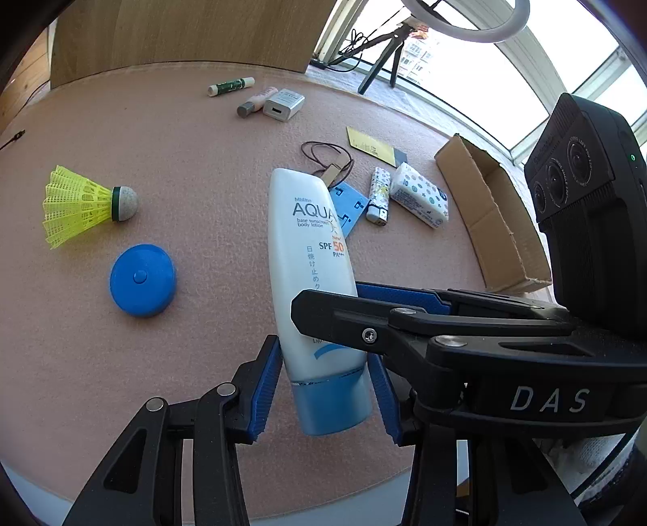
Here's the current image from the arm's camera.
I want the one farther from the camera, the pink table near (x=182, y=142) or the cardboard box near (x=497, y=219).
the cardboard box
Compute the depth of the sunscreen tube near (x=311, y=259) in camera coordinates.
11.8 cm
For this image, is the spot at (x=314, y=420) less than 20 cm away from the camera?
yes
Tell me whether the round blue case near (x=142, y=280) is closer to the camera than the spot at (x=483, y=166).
yes
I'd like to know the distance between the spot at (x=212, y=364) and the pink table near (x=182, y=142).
21.1 cm
